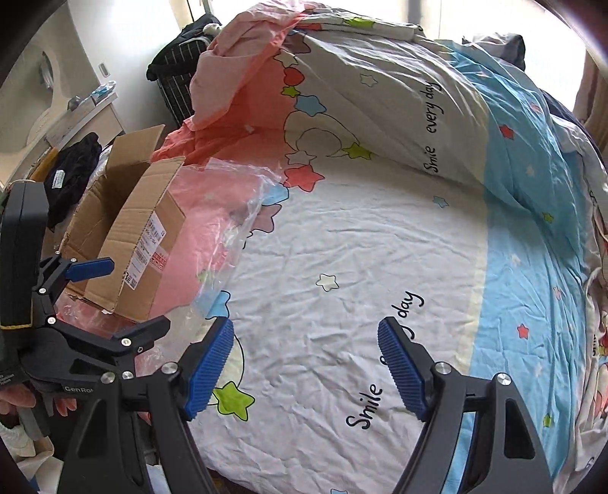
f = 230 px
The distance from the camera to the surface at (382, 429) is 9.3 in.
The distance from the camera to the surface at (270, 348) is 11.9 in.
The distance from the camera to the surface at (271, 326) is 12.5 in.
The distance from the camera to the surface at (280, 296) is 13.3 in.
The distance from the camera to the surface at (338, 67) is 13.4 in.
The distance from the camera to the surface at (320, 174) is 17.9 in.
